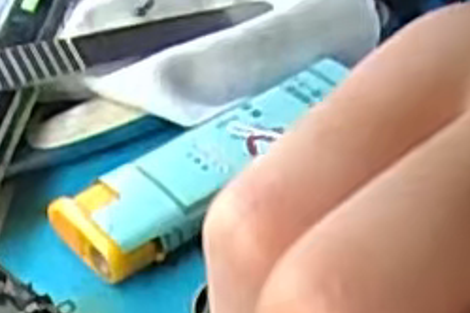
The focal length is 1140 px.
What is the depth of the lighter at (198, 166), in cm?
24.2
